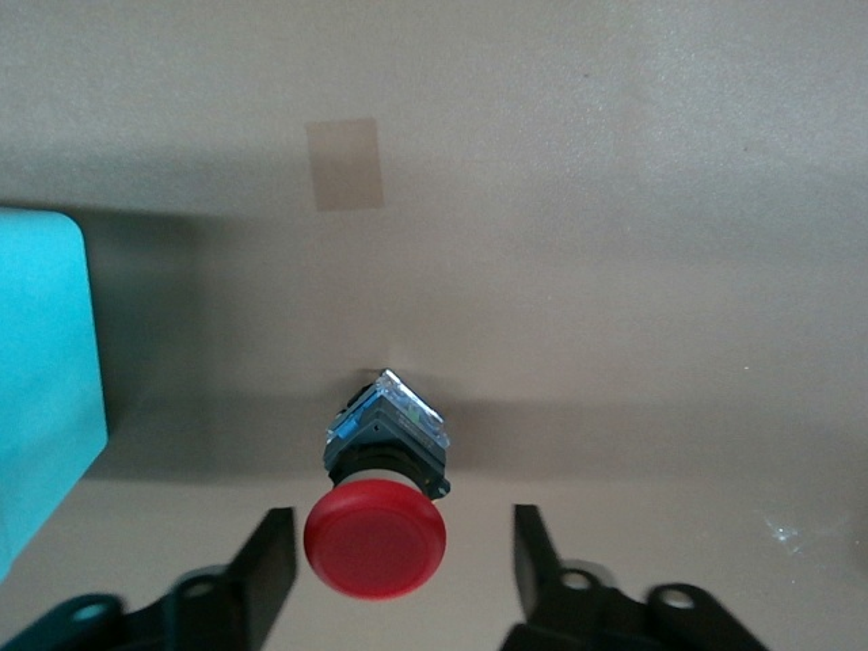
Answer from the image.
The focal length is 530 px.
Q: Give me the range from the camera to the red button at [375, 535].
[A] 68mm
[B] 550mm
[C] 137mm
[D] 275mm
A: [C]
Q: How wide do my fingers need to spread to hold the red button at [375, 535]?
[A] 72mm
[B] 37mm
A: [B]
